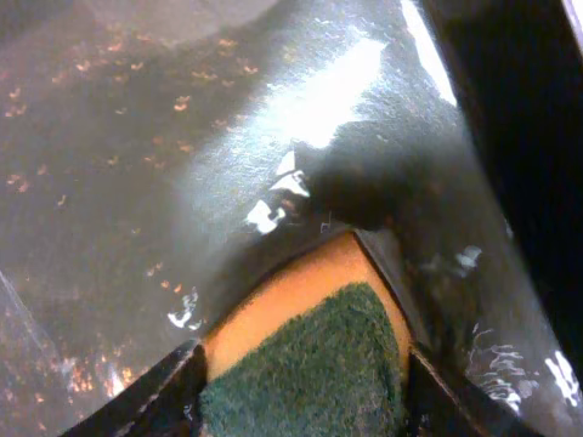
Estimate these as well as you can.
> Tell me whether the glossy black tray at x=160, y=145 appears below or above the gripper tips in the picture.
Above.
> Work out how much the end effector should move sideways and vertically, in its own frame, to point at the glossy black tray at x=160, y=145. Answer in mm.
Left by 39 millimetres, up by 44 millimetres.
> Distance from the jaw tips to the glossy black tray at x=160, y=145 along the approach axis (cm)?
3.5 centimetres.
